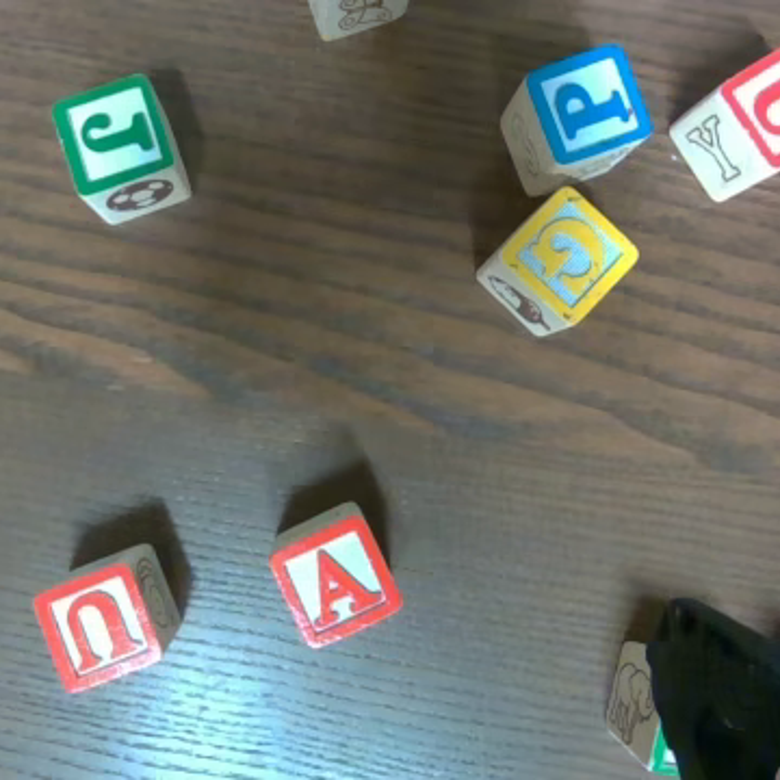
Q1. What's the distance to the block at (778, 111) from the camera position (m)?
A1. about 0.201 metres

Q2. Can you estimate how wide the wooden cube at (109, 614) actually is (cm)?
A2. about 3.7 centimetres

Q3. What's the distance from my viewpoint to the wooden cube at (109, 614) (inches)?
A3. about 7.9 inches

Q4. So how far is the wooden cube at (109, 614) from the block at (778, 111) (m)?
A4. about 0.241 metres

